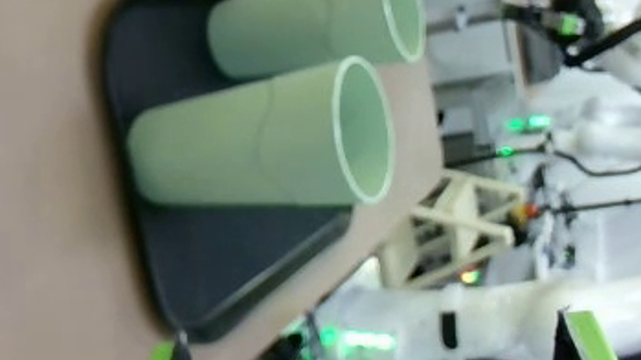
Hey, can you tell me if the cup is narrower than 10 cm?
yes
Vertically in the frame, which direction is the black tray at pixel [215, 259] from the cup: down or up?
down
